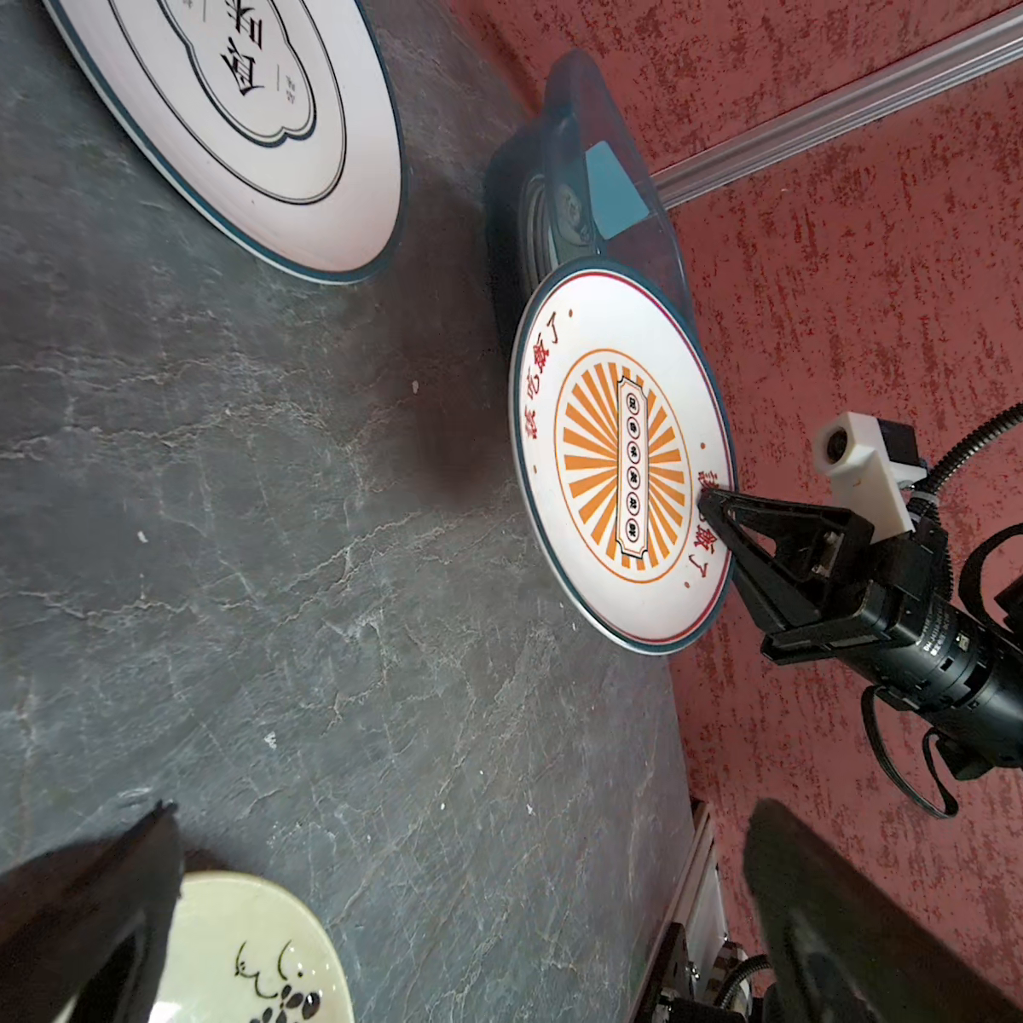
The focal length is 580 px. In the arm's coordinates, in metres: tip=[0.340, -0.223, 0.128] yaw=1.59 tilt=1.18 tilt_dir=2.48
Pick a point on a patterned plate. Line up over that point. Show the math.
Patterned plate: pixel (621, 438)
Going straight down, the gripper lands at: (86, 798)
Offset right in the image ~ 0.176 m
Offset up in the image ~ 0.144 m
Image right, in the arm's axes = (cos(yaw), sin(yaw)) = (cos(1.59), sin(1.59)) = (-0.019, 1.000)
Image up, in the arm's axes = (-sin(yaw), cos(yaw)) = (-1.000, -0.019)
Move = offset right * image right + offset up * image up = 0.176 * (-0.019, 1.000) + 0.144 * (-1.000, -0.019) = (-0.147, 0.173) m
New position = tip + move = (0.340, -0.223) + (-0.147, 0.173) = (0.193, -0.050) m
Distance to move = sqrt((-0.147)**2 + 0.173**2) = 0.227 m
Lined up to begin with (within 0.02 m)? 0.227 >= 0.02, so no
